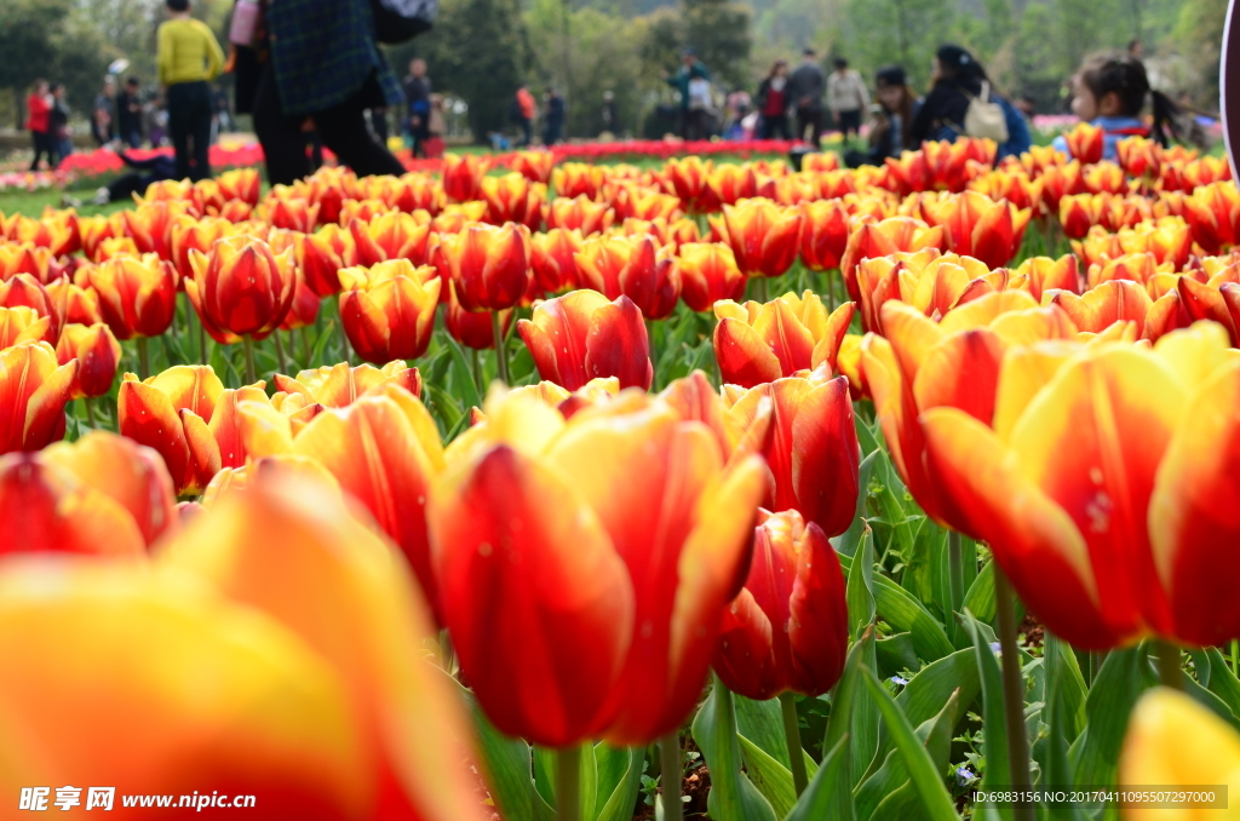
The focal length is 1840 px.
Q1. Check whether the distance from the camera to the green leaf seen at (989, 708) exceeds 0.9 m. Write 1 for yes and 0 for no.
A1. 0

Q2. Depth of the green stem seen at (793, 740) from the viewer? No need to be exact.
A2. 0.55 m.

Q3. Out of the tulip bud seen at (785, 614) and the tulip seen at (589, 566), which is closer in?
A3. The tulip.

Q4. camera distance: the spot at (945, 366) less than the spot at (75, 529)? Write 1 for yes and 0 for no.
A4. 0

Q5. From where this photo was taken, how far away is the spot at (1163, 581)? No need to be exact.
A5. 0.41 m.

